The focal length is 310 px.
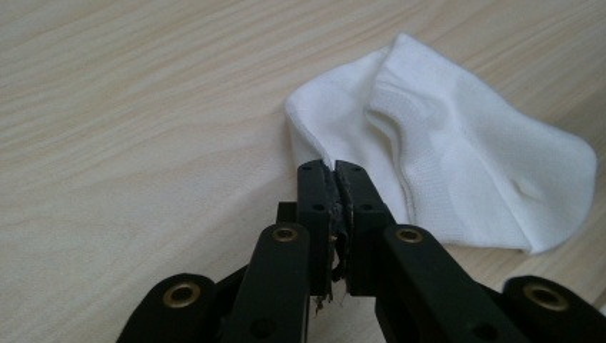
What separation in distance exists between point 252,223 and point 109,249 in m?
0.050

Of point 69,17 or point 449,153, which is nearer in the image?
point 449,153

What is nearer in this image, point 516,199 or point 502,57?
point 516,199

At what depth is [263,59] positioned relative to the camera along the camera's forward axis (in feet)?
0.493

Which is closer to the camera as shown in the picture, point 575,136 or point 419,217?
point 419,217

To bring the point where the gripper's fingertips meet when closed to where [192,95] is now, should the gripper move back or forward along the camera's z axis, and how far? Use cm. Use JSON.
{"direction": "forward", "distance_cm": 2.4}

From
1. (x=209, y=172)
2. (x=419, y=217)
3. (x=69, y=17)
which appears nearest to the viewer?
(x=419, y=217)

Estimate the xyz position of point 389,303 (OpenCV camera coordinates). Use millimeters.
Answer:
(18, 28, 66)

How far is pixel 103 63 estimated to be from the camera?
0.460ft

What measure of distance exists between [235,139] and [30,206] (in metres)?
0.077

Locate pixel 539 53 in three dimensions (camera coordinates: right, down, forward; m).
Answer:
(0.132, -0.066, 0.172)

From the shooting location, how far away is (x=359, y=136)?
0.112m

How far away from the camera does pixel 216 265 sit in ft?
0.358

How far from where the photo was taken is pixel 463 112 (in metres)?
0.125

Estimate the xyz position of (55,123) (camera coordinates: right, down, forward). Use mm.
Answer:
(-101, -20, 125)

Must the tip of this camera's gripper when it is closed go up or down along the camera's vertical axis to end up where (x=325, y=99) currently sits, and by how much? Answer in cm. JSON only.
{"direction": "up", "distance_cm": 3.6}

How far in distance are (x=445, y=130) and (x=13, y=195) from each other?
16.2 centimetres

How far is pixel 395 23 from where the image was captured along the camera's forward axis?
0.170 meters

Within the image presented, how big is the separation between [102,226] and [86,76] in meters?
0.071

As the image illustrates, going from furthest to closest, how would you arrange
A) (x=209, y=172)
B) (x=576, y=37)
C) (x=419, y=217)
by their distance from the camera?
1. (x=576, y=37)
2. (x=209, y=172)
3. (x=419, y=217)

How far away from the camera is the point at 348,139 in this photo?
112 millimetres

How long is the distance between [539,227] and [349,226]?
0.083m

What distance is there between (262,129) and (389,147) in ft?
0.179

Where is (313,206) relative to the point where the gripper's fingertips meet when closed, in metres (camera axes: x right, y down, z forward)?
(-0.007, 0.001, -0.037)

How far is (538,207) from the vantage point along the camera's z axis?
0.374 feet

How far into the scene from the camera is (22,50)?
139mm

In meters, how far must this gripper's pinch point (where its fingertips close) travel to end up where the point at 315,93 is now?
0.040
